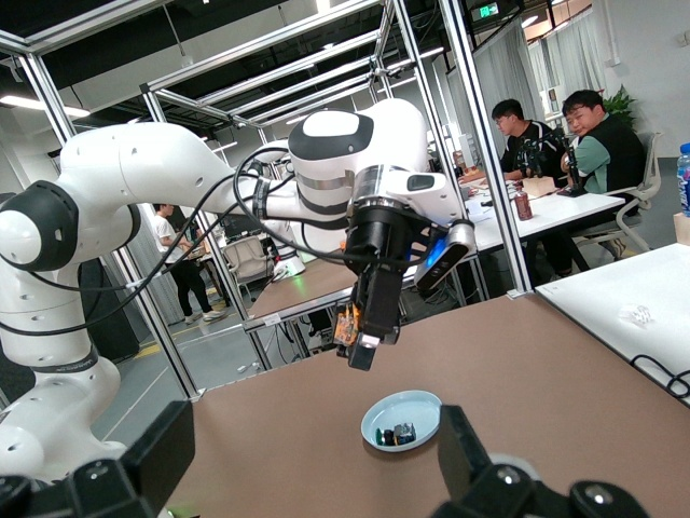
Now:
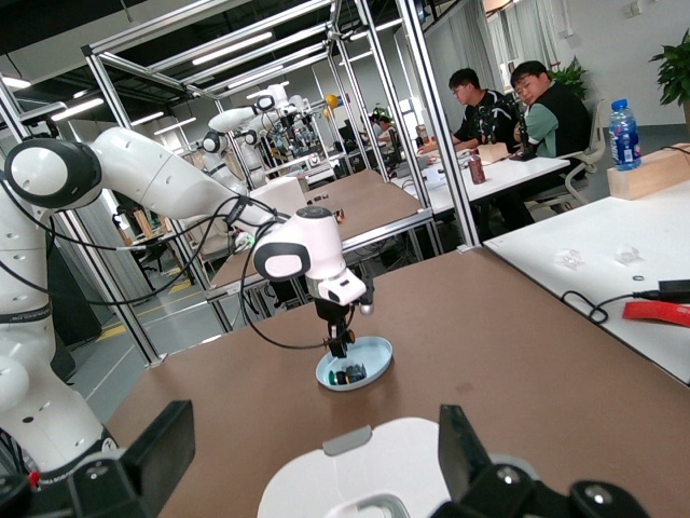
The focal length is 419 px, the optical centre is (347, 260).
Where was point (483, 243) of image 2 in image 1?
[535, 289]
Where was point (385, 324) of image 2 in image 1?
[432, 376]
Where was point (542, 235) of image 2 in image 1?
[603, 284]
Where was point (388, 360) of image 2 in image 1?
[439, 421]
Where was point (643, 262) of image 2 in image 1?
out of view
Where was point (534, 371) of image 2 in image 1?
[608, 452]
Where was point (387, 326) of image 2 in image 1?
[435, 379]
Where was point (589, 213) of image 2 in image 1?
[654, 261]
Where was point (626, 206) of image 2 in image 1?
out of view
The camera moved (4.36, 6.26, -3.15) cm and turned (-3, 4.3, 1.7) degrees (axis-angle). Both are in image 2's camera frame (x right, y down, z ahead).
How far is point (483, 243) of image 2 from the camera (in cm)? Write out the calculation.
Match in image 1: (535, 289)
Lens distortion: small
Corrected for the turn = (535, 289) rotated by (3, -4.3, -1.7) degrees = (499, 262)
Parallax in y = 262 - 243 = 19 px
Pixels from centre = 262 - 260 = 2 px
Depth = (focal length · move down - pixels from centre · move ahead) / parallax = (419 · 6.26 - 2 · (-3.15)) / 19 = (2622.94 - (-6.3)) / 19 = 2629.24 / 19 = 138.4 cm
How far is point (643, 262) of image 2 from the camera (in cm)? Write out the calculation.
Match in image 1: out of view, so can't triangulate
Depth by eye ≈ 95.2 cm
